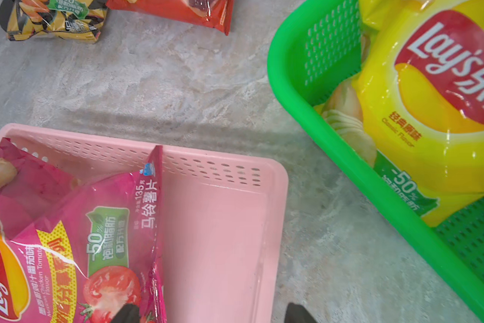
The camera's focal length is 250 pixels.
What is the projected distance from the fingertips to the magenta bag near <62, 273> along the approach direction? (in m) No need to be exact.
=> 0.09 meters
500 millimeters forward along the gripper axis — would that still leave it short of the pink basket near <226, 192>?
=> no
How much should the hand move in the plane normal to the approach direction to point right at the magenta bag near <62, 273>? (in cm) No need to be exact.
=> left 13 centimeters and down 8 centimeters
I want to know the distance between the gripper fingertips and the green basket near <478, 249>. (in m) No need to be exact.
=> 0.29 meters
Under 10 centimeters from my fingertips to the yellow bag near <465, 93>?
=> no
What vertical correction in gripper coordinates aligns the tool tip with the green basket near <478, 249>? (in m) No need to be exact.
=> down 0.08 meters
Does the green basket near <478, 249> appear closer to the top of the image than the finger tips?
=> yes
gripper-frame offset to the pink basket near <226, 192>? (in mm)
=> right 14 millimeters, down 70 millimeters and forward 199 millimeters
